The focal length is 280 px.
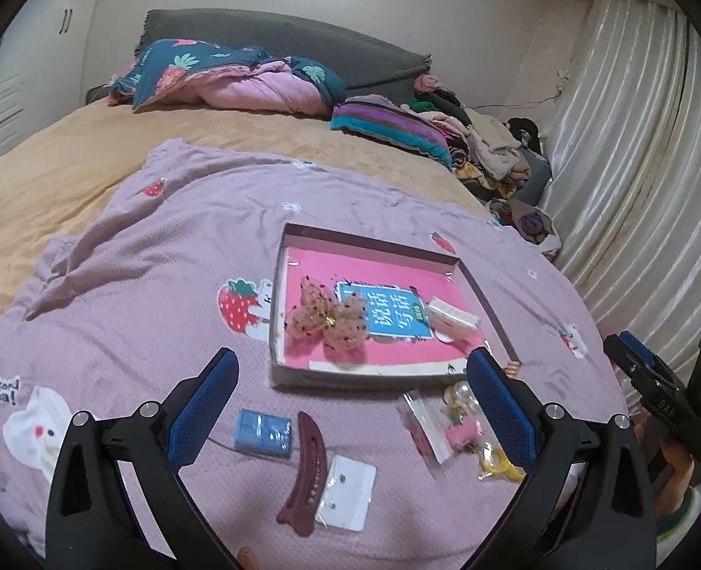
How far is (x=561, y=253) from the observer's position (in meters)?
1.42

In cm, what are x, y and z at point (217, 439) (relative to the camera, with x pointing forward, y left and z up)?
(18.5, 10.7, -12.6)

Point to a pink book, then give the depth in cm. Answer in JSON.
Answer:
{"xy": [396, 354], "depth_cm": 31.6}

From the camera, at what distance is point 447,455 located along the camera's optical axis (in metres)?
0.22

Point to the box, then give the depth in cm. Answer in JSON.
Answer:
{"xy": [278, 377], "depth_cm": 22.9}

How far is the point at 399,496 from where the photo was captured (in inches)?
7.65

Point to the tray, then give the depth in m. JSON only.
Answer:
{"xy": [478, 296], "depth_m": 0.414}

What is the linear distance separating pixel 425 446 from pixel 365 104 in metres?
1.30

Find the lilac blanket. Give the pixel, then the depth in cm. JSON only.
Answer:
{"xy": [159, 257], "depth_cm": 28.9}

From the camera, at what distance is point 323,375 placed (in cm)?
23.2

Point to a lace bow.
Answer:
(328, 321)

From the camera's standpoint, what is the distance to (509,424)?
0.07 m

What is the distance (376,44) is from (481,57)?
92.7 cm

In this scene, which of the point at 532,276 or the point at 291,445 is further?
the point at 532,276

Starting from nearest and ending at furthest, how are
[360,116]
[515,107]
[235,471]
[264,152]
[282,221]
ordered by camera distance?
1. [235,471]
2. [282,221]
3. [264,152]
4. [360,116]
5. [515,107]

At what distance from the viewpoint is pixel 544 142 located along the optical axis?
155.6 cm

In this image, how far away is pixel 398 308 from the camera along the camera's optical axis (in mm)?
370

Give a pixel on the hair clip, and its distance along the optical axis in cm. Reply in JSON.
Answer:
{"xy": [305, 472], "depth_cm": 17.7}

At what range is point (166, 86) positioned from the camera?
73.2 centimetres

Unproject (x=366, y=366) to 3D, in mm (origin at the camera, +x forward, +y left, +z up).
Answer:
(290, -17, -86)

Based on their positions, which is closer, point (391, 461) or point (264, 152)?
point (391, 461)

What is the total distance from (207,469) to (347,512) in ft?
0.38
